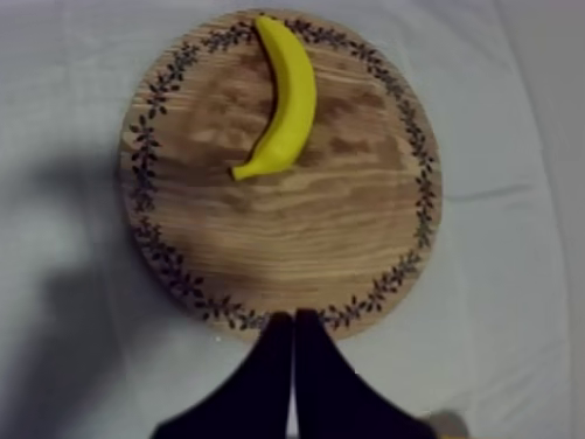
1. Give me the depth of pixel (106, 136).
0.34 m
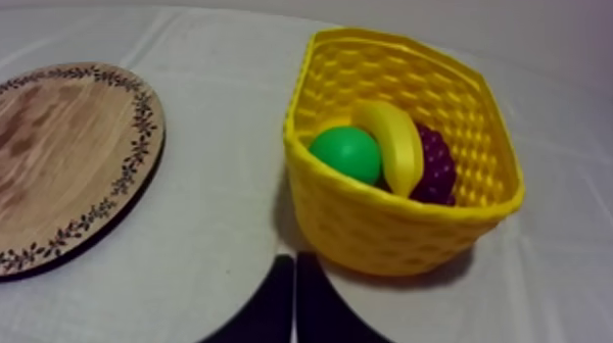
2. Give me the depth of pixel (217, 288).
0.28 m
